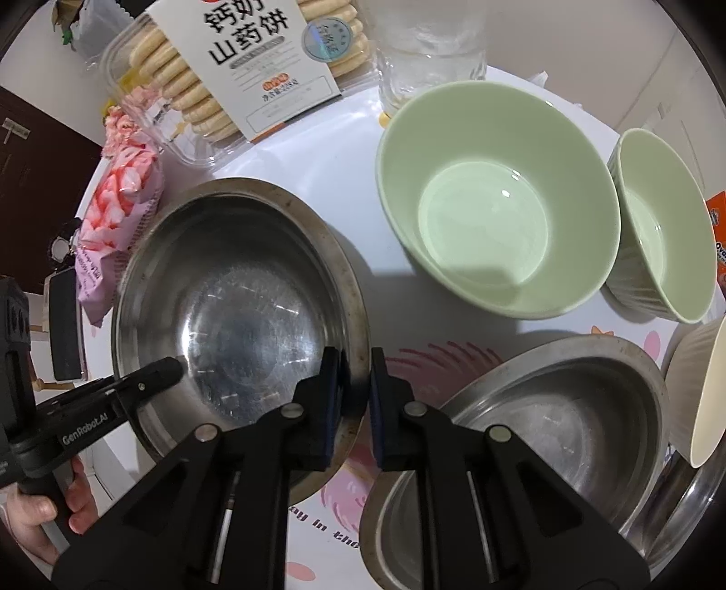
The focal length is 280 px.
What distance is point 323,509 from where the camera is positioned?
0.14m

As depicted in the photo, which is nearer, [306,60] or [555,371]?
[555,371]

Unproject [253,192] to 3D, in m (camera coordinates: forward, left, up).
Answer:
(0.127, 0.049, 0.046)

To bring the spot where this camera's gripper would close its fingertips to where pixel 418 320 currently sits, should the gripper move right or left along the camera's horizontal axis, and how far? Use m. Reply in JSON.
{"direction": "right", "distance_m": 0.036}

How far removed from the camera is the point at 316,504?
0.475 feet

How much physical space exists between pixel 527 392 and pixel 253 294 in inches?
6.76

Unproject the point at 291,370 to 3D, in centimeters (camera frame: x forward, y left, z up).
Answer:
(15.6, 3.6, -5.0)

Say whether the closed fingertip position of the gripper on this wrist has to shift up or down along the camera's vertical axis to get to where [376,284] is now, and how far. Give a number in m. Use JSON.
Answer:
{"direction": "up", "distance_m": 0.037}

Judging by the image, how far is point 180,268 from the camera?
0.17 m

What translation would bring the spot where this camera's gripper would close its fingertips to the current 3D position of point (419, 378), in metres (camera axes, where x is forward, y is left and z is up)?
(0.017, -0.037, -0.016)

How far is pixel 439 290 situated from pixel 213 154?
0.21m

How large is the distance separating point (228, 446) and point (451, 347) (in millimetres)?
122

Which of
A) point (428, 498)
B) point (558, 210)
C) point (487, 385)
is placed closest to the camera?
point (428, 498)

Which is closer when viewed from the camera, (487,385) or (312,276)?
(487,385)

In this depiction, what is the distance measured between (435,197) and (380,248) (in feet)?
0.15

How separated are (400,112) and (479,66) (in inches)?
2.86

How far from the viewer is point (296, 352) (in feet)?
0.52

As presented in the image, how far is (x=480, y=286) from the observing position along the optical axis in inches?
5.74

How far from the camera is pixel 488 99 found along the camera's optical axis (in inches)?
4.17

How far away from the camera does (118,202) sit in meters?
0.14

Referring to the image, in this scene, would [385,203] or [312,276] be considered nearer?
[385,203]

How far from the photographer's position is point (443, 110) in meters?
0.12

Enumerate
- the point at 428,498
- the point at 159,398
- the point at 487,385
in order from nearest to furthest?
the point at 428,498 → the point at 487,385 → the point at 159,398

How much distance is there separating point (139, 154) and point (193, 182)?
7.4cm

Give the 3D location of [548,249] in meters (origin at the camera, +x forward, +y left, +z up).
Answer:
(0.136, -0.119, 0.021)

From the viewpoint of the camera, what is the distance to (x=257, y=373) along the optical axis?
0.529 feet

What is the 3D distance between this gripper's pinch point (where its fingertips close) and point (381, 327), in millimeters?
33
